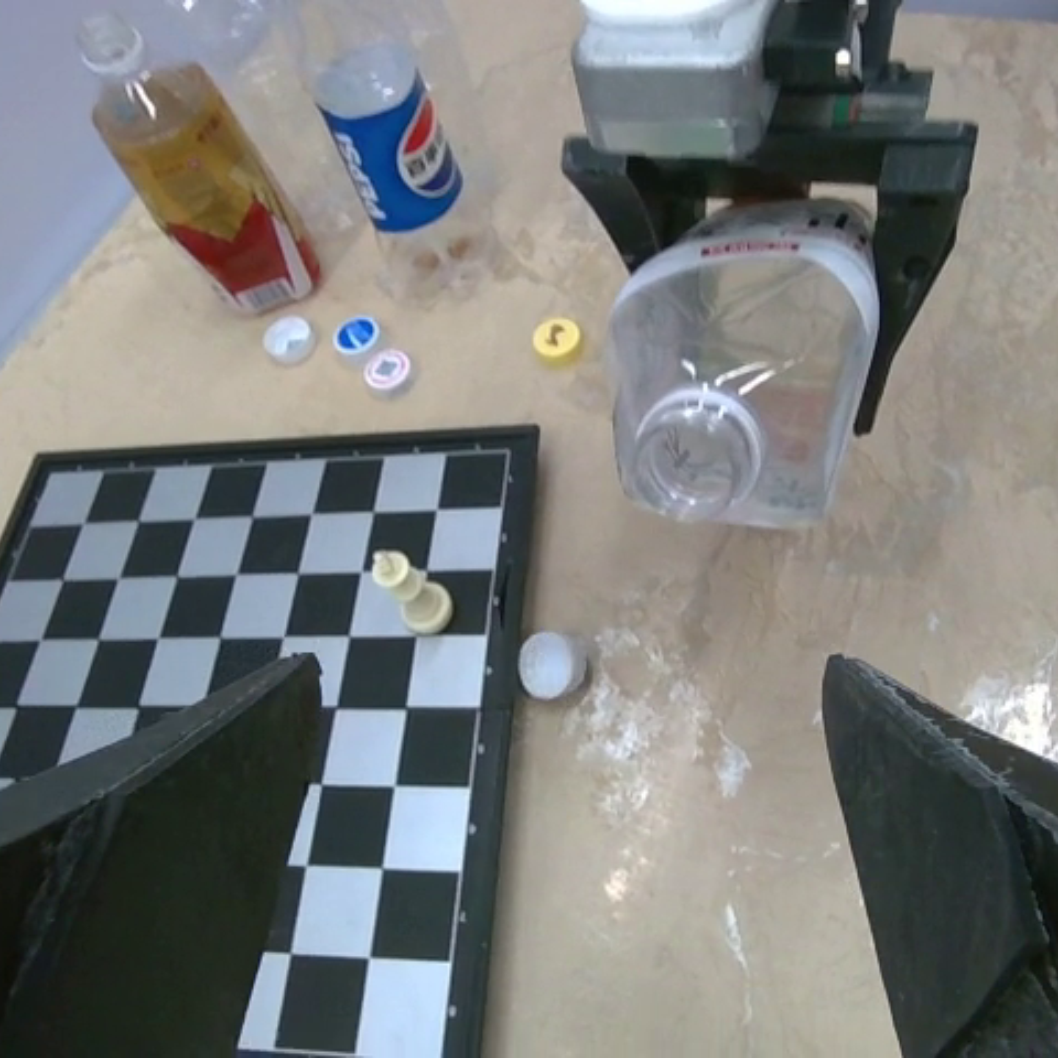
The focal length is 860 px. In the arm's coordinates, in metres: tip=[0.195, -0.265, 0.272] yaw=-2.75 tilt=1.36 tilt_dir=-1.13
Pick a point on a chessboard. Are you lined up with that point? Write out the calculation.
Chessboard: at (153, 574)
Where the gripper would land if lowered vertically: (701, 884)
Gap right in the picture ≈ -0.287 m
Gap up in the picture ≈ 0.159 m
Picture right, in the arm's axes = (cos(yaw), sin(yaw)) = (cos(-2.75), sin(-2.75)) = (-0.924, -0.382)
Picture up, in the arm's axes = (-sin(yaw), cos(yaw)) = (0.382, -0.924)
Move = gap right * picture right + gap up * picture up = -0.287 * (-0.924, -0.382) + 0.159 * (0.382, -0.924) = (0.326, -0.037) m
New position = tip + move = (0.195, -0.265) + (0.326, -0.037) = (0.521, -0.302) m
Length of the move = sqrt(0.326^2 + (-0.037)^2) = 0.328 m
Lined up (within 0.02 m)? 0.328 >= 0.02, so no
